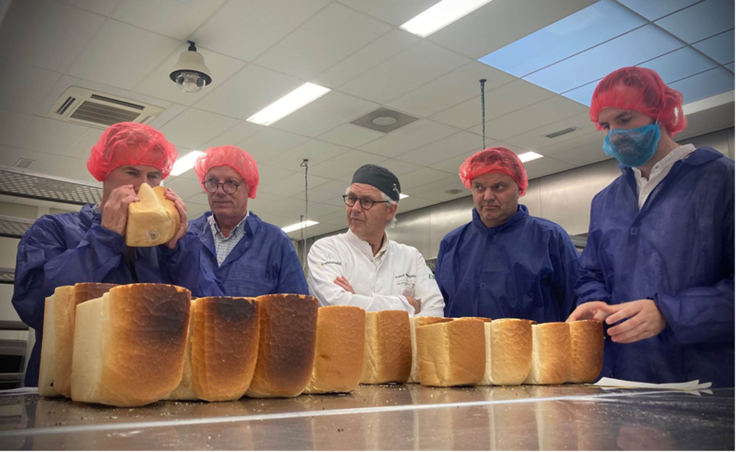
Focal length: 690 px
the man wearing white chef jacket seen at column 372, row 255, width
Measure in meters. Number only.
0.53
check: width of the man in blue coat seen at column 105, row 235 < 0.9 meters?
Yes.
